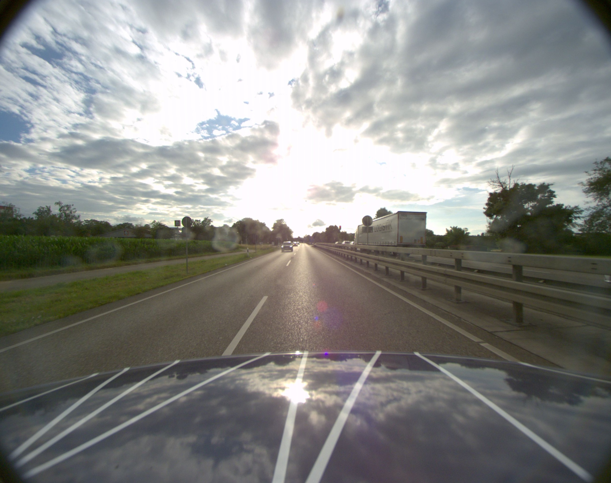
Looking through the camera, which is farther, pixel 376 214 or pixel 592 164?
pixel 376 214

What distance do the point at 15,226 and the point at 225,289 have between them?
335 feet

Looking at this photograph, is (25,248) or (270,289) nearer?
(270,289)

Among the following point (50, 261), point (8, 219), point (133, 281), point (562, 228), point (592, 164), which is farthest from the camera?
point (8, 219)

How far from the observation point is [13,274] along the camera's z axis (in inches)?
400

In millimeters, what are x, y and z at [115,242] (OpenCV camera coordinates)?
(-15350, -139, 17205)

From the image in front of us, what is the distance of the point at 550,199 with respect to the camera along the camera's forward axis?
17072 mm

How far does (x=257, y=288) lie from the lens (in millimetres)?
7939

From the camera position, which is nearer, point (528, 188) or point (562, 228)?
point (562, 228)

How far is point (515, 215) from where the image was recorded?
18213 mm

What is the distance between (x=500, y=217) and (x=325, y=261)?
18073 mm

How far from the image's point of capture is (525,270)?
329 cm

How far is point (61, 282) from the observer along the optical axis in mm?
10268

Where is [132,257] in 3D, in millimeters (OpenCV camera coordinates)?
(-14635, 1114, 17975)

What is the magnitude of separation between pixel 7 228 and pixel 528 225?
114 meters

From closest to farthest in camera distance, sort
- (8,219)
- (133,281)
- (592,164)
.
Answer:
1. (133,281)
2. (592,164)
3. (8,219)

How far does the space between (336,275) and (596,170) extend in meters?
17.8

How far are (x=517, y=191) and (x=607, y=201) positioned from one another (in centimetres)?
481

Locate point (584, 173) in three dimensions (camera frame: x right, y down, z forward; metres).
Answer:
(16.71, -4.24, 12.90)

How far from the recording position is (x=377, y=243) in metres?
23.5

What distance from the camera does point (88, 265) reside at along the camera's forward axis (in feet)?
45.3

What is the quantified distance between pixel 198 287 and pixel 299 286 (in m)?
4.05

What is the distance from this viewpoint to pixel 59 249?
13253 millimetres
